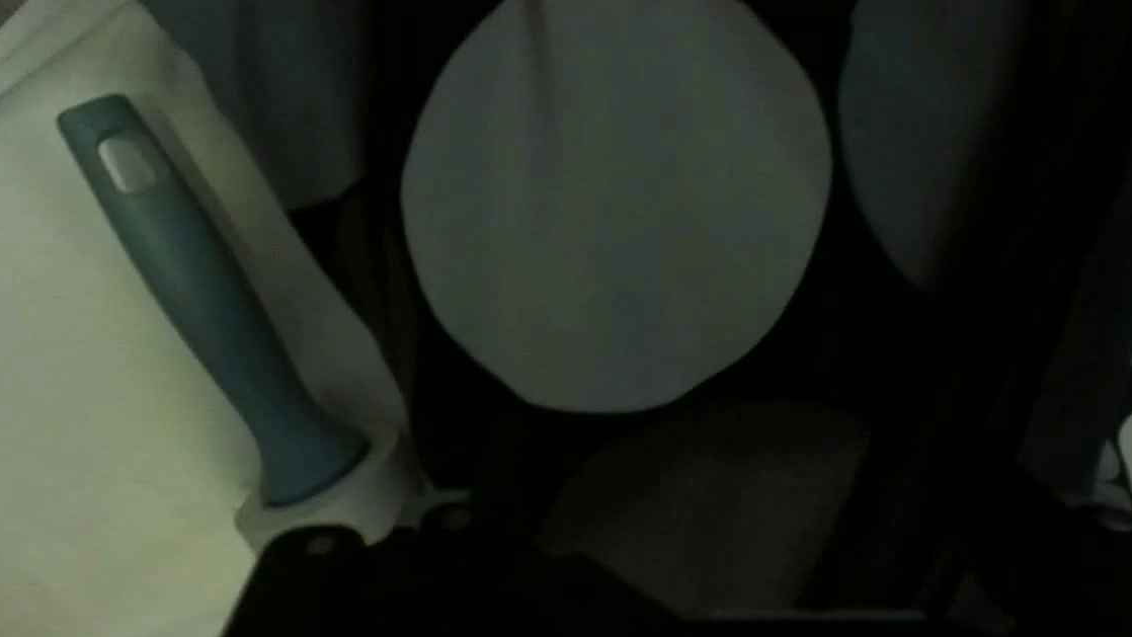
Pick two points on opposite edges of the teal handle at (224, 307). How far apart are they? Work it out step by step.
Real size ~ 13.5 cm
Edge pixels: (107, 96), (324, 488)
Apparent size = sqrt((324 - 107)**2 + (488 - 96)**2) = 448 px
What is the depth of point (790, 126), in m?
0.19
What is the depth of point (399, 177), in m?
0.20
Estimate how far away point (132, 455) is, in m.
0.28
